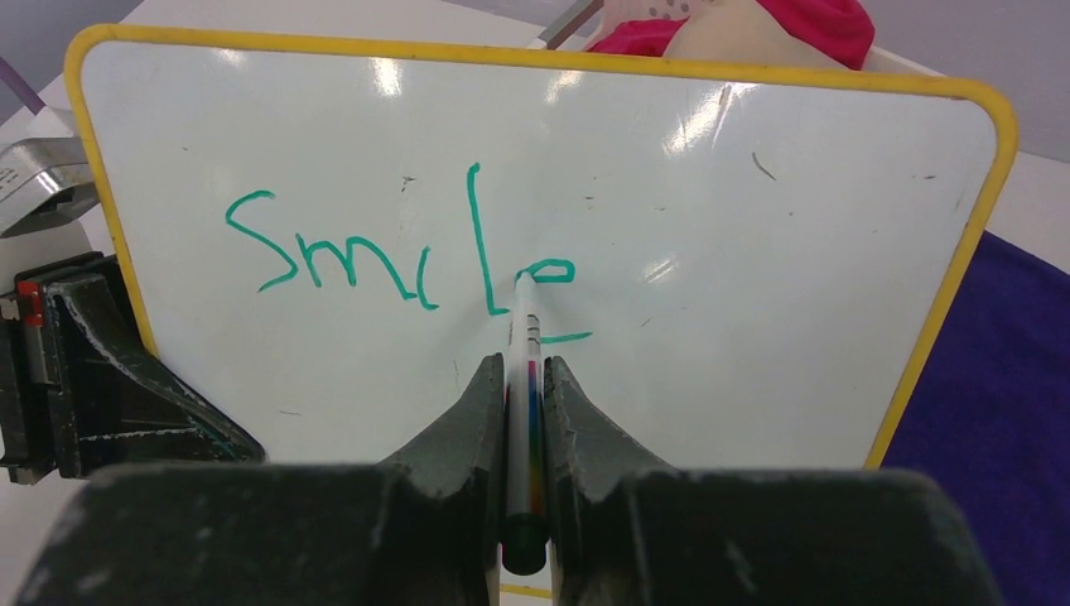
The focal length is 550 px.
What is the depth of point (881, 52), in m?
0.41
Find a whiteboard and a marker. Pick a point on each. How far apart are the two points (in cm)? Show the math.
Whiteboard: at (745, 207), depth: about 19.7 cm
Marker: at (525, 533), depth: about 9.2 cm
Gap across the image: about 10.8 cm
Depth gap = 19.7 - 9.2 = 10.5 cm
Straight-line distance = sqrt(gap across the image^2 + depth gap^2) = sqrt(10.8^2 + 10.5^2) = 15.1 cm
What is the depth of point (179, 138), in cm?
21.3
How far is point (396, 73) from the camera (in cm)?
19.4
